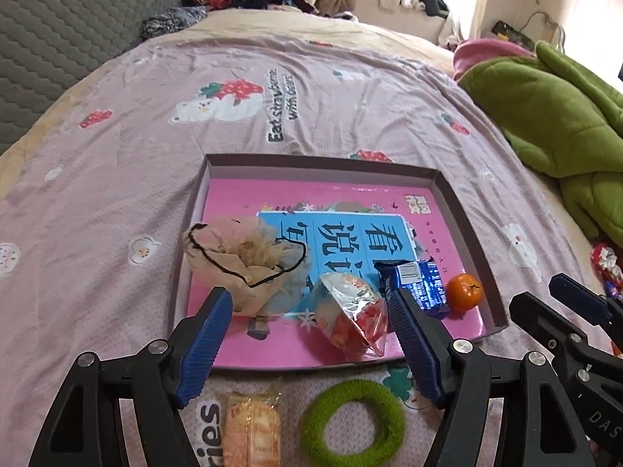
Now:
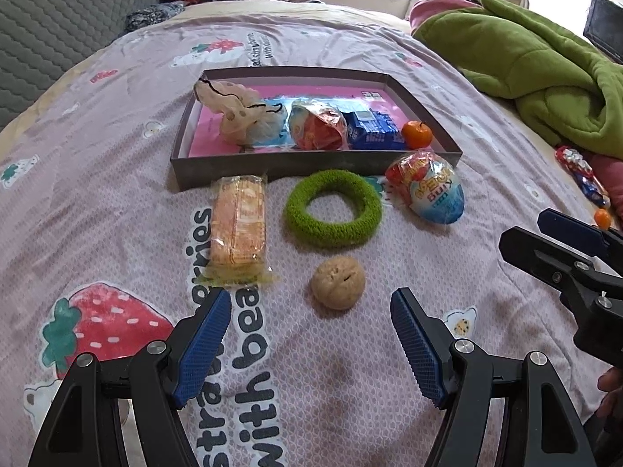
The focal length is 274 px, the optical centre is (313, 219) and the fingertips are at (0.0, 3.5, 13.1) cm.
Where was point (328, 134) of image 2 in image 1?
[361, 351]
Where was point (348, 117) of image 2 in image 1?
[387, 280]
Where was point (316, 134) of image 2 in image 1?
[347, 341]
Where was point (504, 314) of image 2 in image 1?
out of view
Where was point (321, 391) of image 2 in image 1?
out of view
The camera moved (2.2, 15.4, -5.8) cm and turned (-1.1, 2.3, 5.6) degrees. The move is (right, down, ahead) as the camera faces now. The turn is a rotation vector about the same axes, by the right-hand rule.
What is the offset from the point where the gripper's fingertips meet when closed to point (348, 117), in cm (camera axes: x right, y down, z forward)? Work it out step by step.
In image 1: (387, 280)
Lens distortion: small
Without the rotation = (387, 280) rotated by (1.1, -2.3, -5.6) degrees = (380, 267)
Shift in y = 267 - 117 = 150 px
Pixels from centre = 267 - 219 = 48 px
Depth = (focal length * move down - pixels from centre * move ahead) / shift = (274 * 15.4 - 48 * (-5.8)) / 150 = (4219.6 - (-278.4)) / 150 = 4498 / 150 = 30.0 cm
Right of the camera: about 4.0 cm
Down from the camera: about -11.8 cm
Offset = (right, down, depth) - fingertips = (4.0, -11.8, 30.0) - (0.0, 3.5, 13.1) = (4.0, -15.3, 16.9) cm
Between the fingers? no
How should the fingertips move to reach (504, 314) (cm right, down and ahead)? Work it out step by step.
In image 1: out of view, so can't triangulate
Estimated depth: about 17.1 cm
Right of the camera: about 15.4 cm
Down from the camera: about 7.6 cm
Offset = (right, down, depth) - fingertips = (15.4, 7.6, 17.1) - (0.0, 3.5, 13.1) = (15.4, 4.1, 4.0) cm
Between the fingers? no
